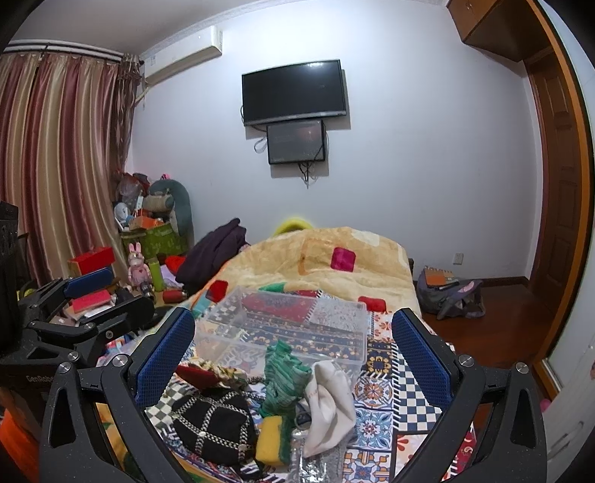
- Which one is closer up, the red pouch at x=197, y=373 or the yellow-green sponge at x=273, y=440?
A: the yellow-green sponge B: the red pouch
- A
- Distance of the green knitted cloth at x=284, y=373 from the lens?
A: 23.1 centimetres B: 70.8 centimetres C: 40.5 centimetres D: 124.0 centimetres
- A
- the depth at the bag at x=447, y=294?
A: 233.1 centimetres B: 118.5 centimetres
- B
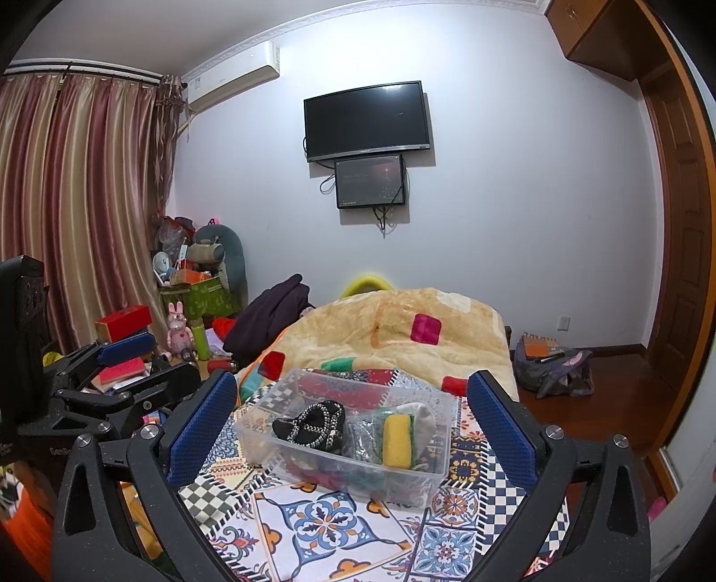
- Which one is closer up, the bag at x=555, y=367 or point x=165, y=387?
A: the bag at x=555, y=367 B: point x=165, y=387
- B
- Distance of the yellow sponge at x=396, y=441 from the lens?
A: 13.9 centimetres B: 47.4 centimetres C: 25.6 centimetres
- C
- the depth at point x=247, y=176?
A: 300.7 centimetres B: 170.3 centimetres
- B
